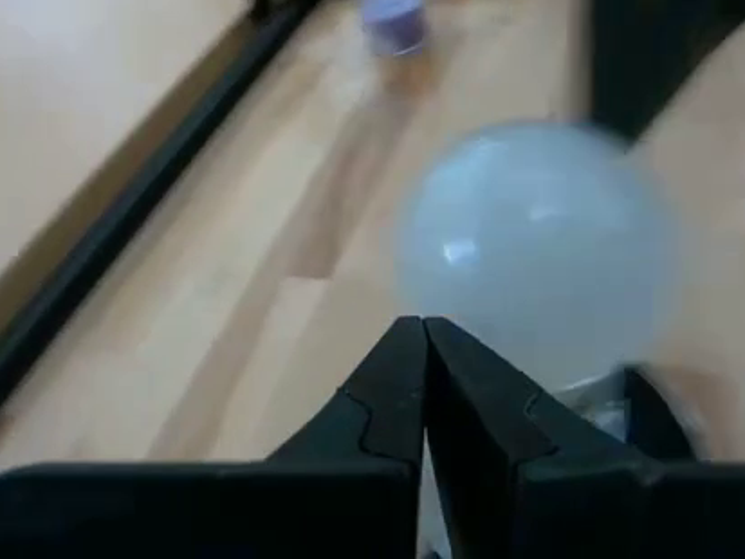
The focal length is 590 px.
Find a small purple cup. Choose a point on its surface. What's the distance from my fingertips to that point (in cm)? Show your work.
Where the fingertips would meet: pixel (423, 342), depth ≈ 11.0 cm
Small purple cup: pixel (394, 9), depth ≈ 43.1 cm
Forward = object depth - fingertip depth = 43.1 - 11.0 = 32.1 cm
Right of the fingertips ≈ 0.8 cm
Down from the fingertips ≈ -18.9 cm
Straight-line distance = sqrt(forward^2 + right^2 + down^2) = sqrt(32.1^2 + 0.8^2 + (-18.9)^2) = 37.3 cm
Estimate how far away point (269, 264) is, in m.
0.328
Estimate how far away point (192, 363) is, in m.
0.295
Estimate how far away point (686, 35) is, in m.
0.132
